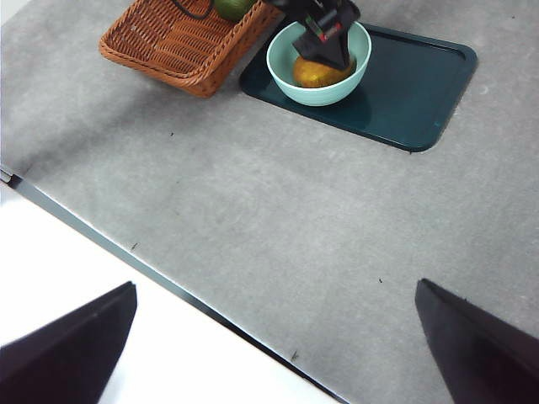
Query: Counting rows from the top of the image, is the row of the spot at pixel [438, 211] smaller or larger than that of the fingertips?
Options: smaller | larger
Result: smaller
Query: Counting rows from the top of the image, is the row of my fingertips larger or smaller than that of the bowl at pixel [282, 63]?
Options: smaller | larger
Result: larger
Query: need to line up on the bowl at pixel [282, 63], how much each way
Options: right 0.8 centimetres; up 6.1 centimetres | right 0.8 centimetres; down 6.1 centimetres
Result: right 0.8 centimetres; up 6.1 centimetres
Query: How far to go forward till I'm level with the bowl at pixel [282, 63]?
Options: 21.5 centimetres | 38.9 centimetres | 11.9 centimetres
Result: 38.9 centimetres
